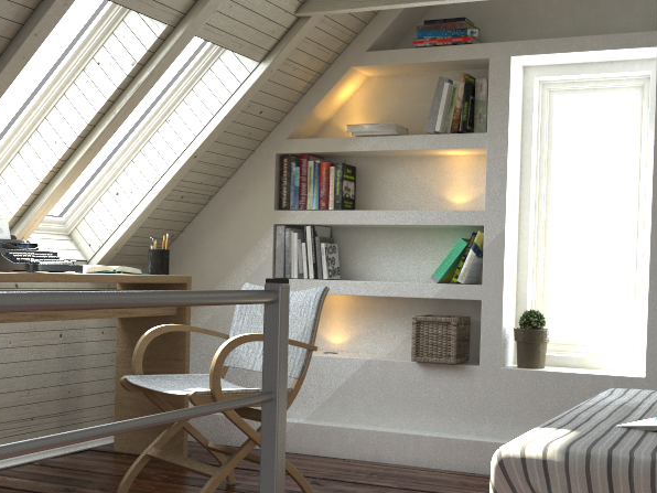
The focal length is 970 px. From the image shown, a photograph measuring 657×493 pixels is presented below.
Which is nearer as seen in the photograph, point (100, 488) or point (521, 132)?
point (100, 488)

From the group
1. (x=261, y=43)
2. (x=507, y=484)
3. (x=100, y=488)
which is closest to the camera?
(x=507, y=484)

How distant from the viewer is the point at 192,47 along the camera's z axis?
419cm

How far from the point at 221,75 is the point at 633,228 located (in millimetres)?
1906

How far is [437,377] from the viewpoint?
4.22 m

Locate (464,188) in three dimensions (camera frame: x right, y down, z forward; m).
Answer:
(0.62, -0.26, 4.41)

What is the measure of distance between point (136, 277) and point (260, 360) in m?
0.71

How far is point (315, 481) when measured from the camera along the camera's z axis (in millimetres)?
3847

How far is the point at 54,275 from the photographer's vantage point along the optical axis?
3.51 m

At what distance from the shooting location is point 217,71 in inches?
165

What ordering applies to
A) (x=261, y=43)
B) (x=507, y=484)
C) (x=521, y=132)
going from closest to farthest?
(x=507, y=484) < (x=261, y=43) < (x=521, y=132)

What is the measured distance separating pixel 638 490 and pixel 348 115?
295 centimetres

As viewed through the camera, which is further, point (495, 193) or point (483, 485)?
point (495, 193)

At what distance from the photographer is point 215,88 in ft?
13.8

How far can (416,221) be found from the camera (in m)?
4.29

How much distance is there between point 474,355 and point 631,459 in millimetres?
2284

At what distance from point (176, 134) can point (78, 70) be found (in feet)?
2.17

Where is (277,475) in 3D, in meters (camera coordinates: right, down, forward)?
(-0.09, 0.39, 1.63)

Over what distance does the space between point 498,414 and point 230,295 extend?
2.80 m

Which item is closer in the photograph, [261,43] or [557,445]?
[557,445]

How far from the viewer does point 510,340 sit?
422cm

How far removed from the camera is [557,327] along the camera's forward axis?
435 cm

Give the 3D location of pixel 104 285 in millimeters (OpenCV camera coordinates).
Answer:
(-1046, 183, 4586)
